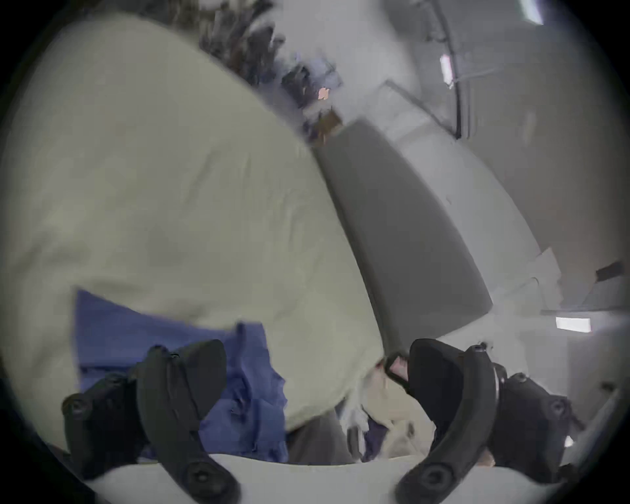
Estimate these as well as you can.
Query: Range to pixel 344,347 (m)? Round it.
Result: It's about 0.49 m away.
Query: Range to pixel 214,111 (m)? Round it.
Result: It's about 0.50 m away.
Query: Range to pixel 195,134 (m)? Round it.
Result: It's about 0.37 m away.
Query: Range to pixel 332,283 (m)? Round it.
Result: It's about 0.62 m away.
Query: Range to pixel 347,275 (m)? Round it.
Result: It's about 0.73 m away.
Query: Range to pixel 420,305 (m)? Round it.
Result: It's about 0.71 m away.
